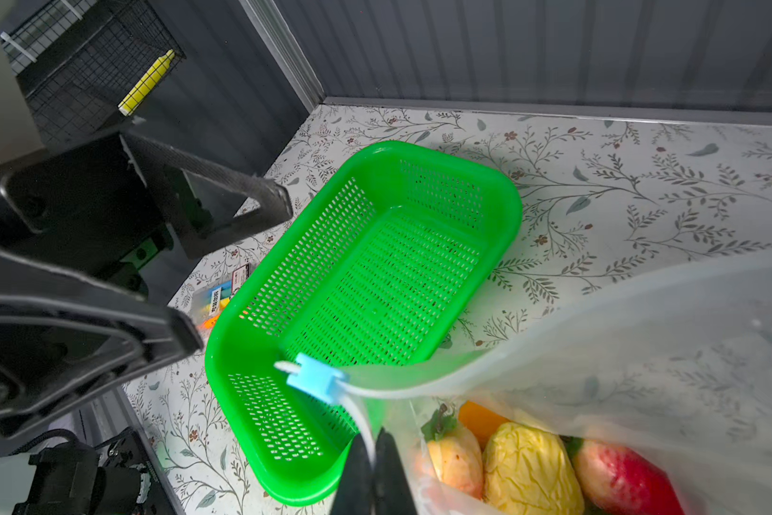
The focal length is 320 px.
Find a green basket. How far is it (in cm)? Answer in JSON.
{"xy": [361, 289], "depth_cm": 46.6}
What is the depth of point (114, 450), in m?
0.516
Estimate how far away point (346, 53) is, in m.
0.665
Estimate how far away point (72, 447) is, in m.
0.393
